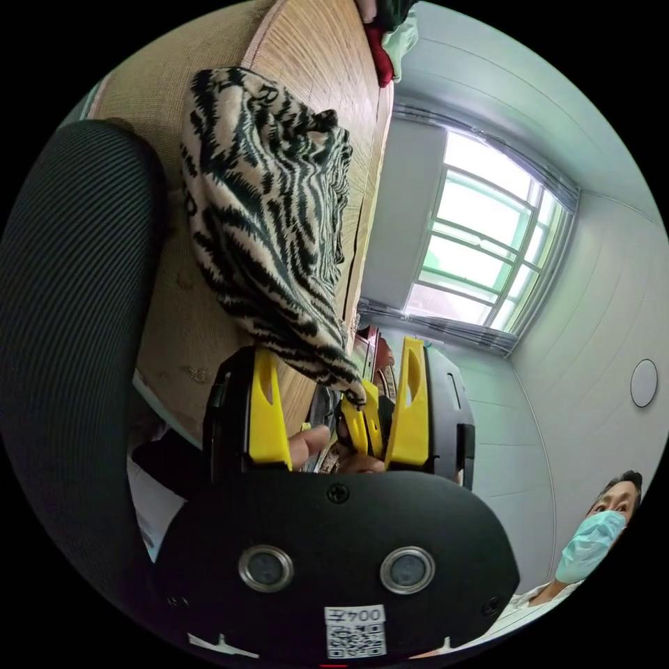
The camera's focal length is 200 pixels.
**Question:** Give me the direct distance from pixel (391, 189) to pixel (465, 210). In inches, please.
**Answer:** Estimated: 38.9 inches.

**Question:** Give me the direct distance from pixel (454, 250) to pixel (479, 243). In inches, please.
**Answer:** Estimated: 15.6 inches.

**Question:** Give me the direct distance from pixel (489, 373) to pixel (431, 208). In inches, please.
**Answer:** Estimated: 101.0 inches.

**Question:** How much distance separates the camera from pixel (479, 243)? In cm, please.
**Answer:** It's roughly 210.7 centimetres from the lens.

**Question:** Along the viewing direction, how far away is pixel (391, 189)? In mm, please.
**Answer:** I'd estimate 1922 millimetres.

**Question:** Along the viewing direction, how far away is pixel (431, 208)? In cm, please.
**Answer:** Roughly 195.8 centimetres from the viewpoint.

